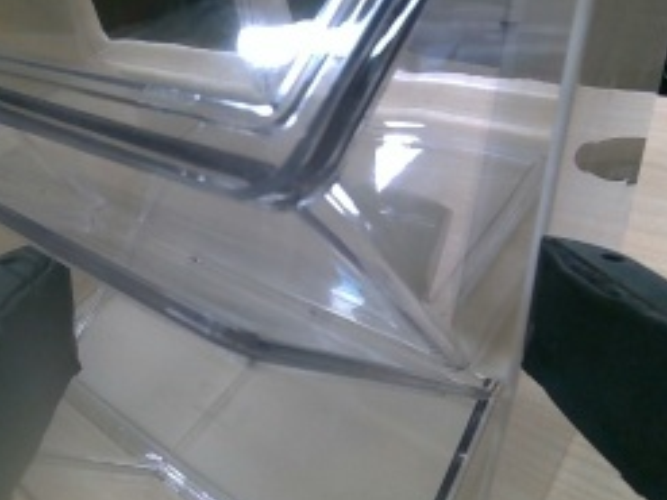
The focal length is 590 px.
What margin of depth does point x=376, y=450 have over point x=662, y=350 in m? 0.181
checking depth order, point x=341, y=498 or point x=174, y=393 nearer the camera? point x=341, y=498
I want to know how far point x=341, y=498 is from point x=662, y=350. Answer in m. 0.193
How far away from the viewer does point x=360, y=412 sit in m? 0.272
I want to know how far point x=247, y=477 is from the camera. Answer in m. 0.253
